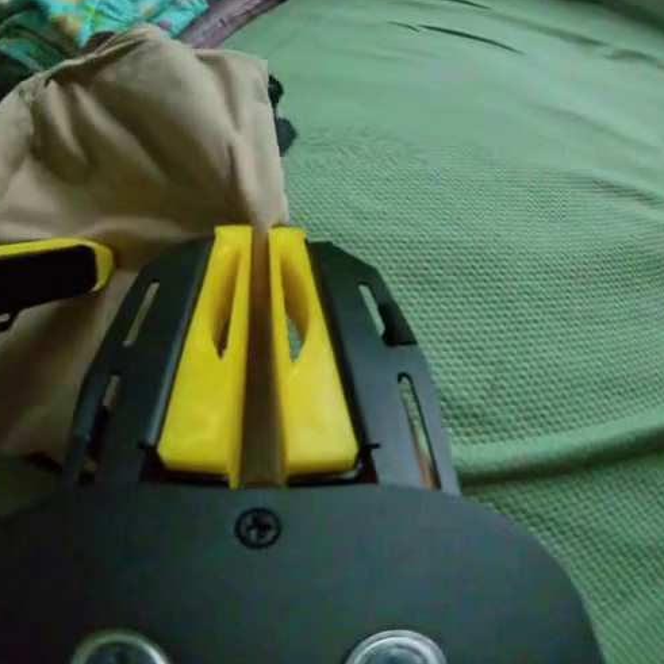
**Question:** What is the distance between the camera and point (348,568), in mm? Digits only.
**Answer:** 50

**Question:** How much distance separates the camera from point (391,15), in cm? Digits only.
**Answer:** 57.1

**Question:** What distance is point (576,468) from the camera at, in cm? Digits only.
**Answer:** 25.0

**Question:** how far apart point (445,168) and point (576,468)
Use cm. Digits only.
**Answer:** 30.5

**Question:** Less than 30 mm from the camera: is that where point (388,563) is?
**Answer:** No

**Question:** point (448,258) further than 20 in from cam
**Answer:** No

